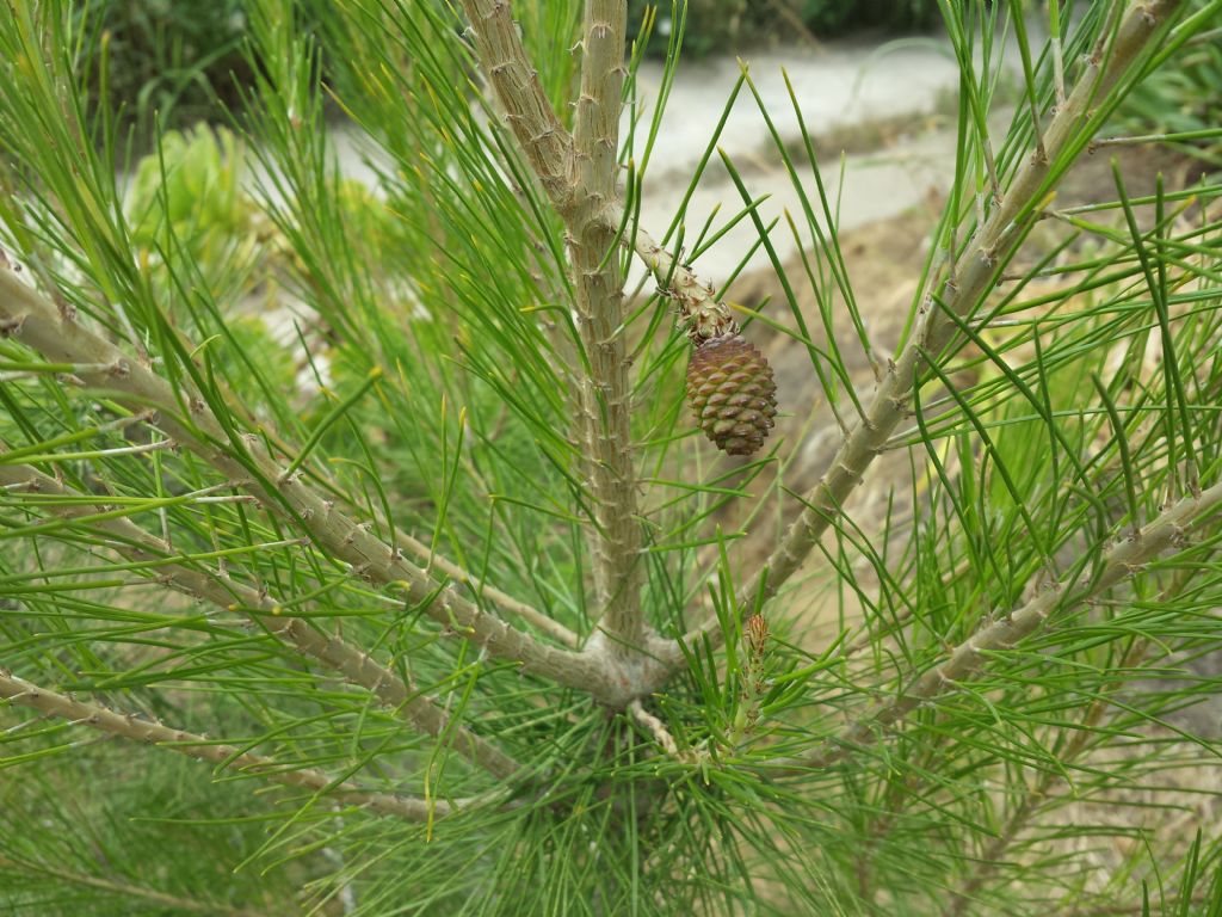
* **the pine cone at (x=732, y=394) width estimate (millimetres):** 23
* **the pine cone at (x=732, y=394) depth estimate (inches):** 13.7
